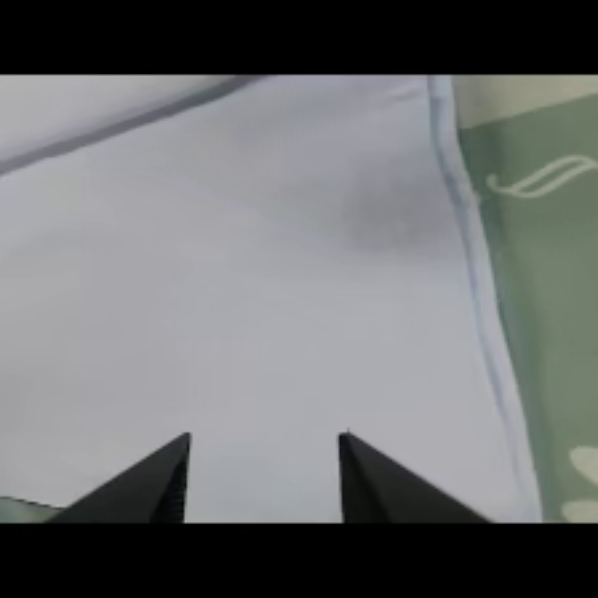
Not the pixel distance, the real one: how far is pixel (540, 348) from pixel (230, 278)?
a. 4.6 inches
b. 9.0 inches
a. 4.6 inches
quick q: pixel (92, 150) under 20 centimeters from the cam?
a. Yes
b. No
b. No
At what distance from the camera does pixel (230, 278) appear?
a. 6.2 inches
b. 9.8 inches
b. 9.8 inches
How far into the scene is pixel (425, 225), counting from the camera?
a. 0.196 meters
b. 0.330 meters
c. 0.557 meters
a. 0.196 meters
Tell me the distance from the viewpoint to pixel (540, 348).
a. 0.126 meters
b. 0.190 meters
b. 0.190 meters
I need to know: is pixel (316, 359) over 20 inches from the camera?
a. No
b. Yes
a. No
